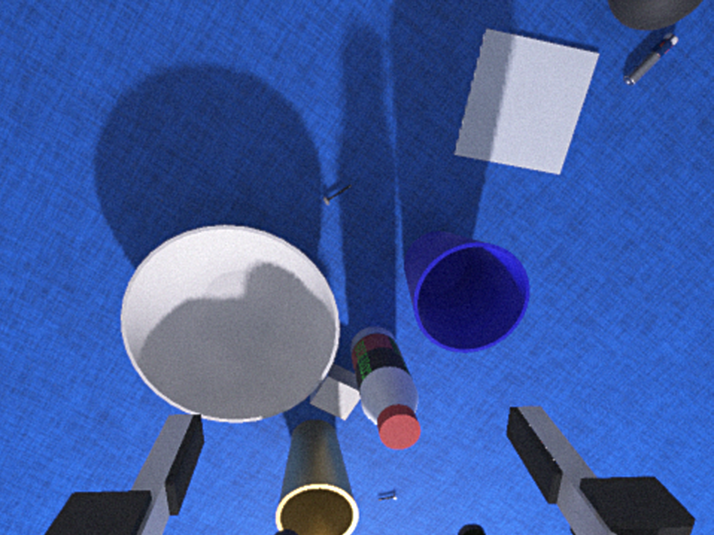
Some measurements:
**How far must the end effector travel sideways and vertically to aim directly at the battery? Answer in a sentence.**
Along its own axes, the gripper should go toward the battery by 26.0 cm to the right and 13.4 cm up.

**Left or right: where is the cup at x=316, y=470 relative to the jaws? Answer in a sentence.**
With the gripper as reference, the cup at x=316, y=470 sits to the left.

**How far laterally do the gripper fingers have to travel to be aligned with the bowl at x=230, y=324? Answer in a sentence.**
For the fingers to line up with the bowl, the hand should shift 9.5 cm to the left.

